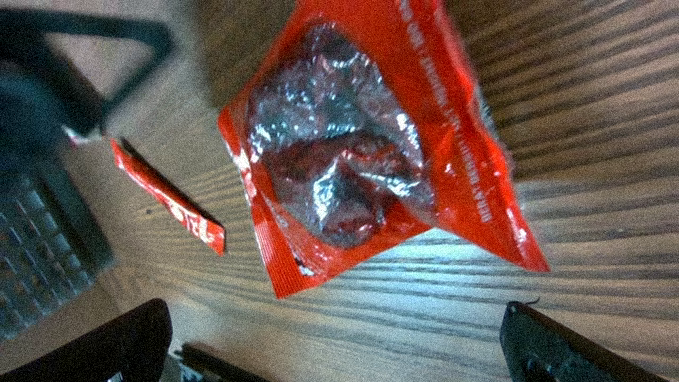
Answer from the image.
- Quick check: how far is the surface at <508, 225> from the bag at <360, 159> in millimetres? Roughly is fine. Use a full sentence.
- As the crow flies, the surface at <508, 225> to the bag at <360, 159> is 47 mm.
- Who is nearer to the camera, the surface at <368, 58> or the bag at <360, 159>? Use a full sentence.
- Of the surface at <368, 58> and the bag at <360, 159>, the one in front from the camera's view is the surface at <368, 58>.
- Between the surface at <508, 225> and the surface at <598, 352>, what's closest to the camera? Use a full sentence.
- Comparing the surface at <508, 225> and the surface at <598, 352>, the smaller distance from the camera belongs to the surface at <598, 352>.
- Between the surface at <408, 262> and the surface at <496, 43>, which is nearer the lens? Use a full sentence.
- Looking at the surface at <496, 43> and the surface at <408, 262>, what sits nearer the lens is the surface at <496, 43>.
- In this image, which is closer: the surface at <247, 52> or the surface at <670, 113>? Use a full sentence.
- Of the surface at <247, 52> and the surface at <670, 113>, the camera is closer to the surface at <670, 113>.
